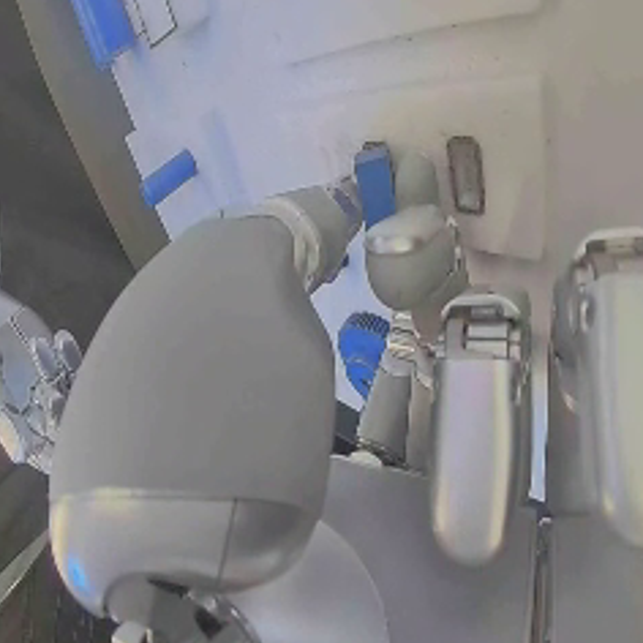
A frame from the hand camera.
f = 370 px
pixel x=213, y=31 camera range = 16.1 cm
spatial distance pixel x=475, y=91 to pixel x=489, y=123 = 0.9 cm
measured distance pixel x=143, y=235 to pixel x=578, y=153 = 53.8 cm
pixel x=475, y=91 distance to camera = 9.4 cm
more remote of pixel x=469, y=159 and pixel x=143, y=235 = pixel x=143, y=235
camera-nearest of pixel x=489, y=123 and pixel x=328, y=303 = pixel x=489, y=123
